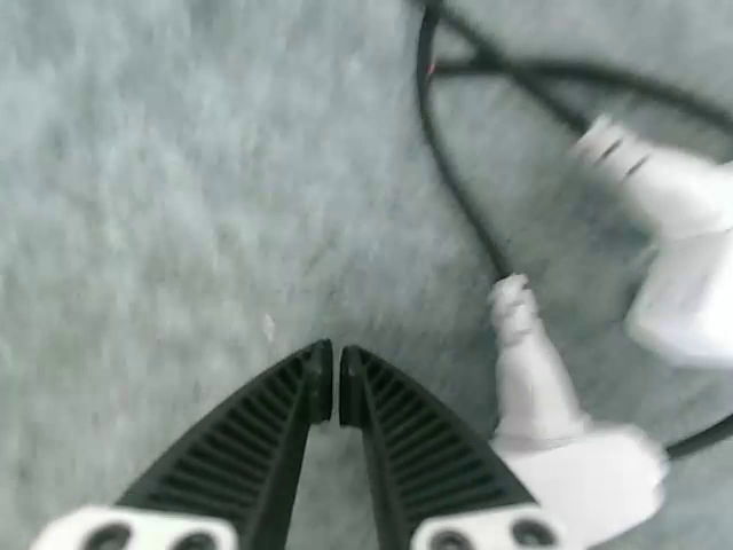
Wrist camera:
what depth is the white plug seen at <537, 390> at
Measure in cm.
12.1 centimeters

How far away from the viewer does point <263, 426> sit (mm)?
97 millimeters

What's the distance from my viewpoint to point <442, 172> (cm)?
13.9 centimeters

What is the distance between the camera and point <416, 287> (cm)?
13.7 centimeters

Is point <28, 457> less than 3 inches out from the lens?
no

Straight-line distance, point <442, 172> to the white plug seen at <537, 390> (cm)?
6.1 centimeters

